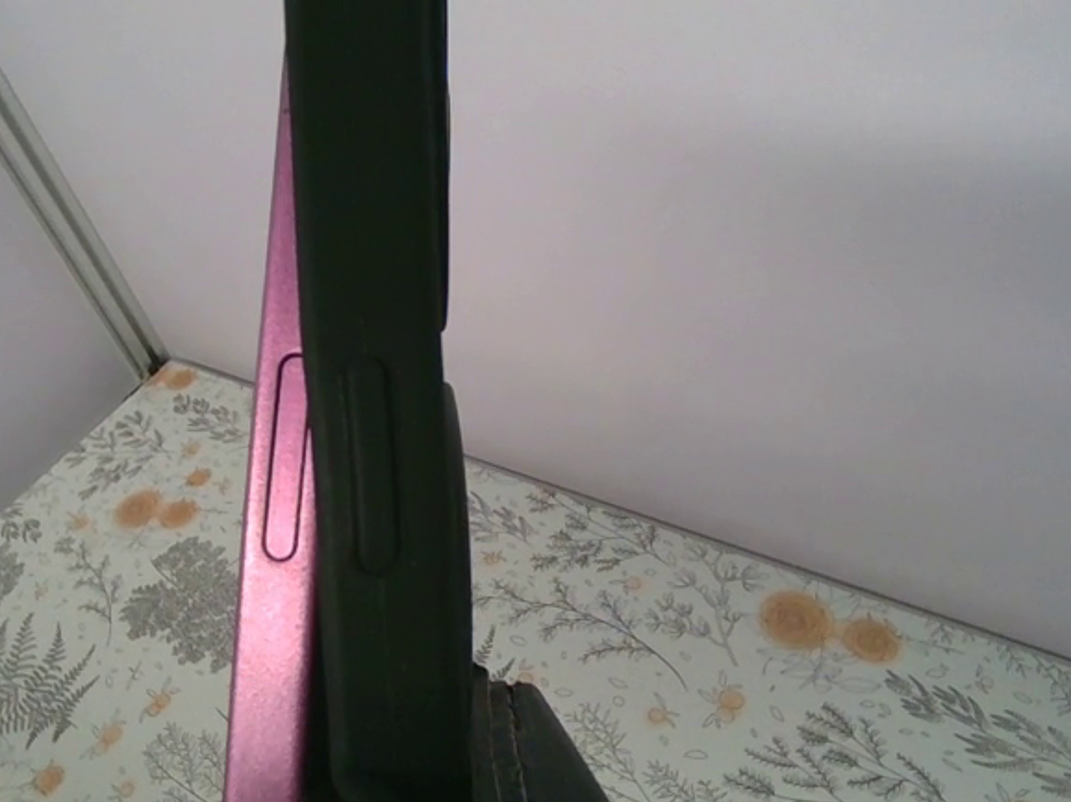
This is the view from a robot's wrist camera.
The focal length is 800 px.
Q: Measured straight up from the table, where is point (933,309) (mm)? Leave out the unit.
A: 202
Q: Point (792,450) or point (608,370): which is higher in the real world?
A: point (608,370)
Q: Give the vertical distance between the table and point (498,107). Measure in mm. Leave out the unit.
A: 276
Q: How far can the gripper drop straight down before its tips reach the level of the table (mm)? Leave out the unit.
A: 350
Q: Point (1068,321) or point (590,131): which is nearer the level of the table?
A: point (1068,321)
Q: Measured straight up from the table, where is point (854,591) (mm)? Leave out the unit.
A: 0
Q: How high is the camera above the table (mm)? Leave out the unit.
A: 441
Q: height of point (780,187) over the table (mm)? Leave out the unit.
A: 250
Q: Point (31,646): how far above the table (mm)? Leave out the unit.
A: 0
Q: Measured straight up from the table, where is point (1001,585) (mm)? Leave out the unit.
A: 36
